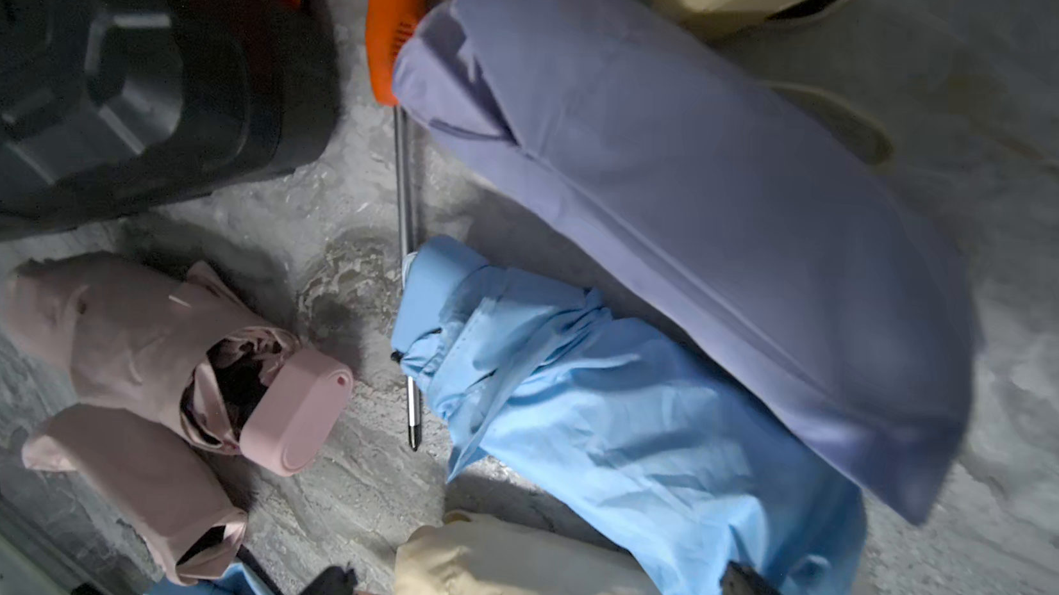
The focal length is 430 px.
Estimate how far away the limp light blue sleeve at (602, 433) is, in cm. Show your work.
True span ≈ 16.2 cm
Endpoints: (400, 306), (849, 588)
Apparent span = √((849 − 400)² + (588 − 306)²) = 530 px
Distance = focal length × true span / apparent span = 430 × 16.2 / 530 = 13.1 cm
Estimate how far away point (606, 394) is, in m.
0.131
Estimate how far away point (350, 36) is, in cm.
18.4
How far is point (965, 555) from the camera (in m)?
0.150
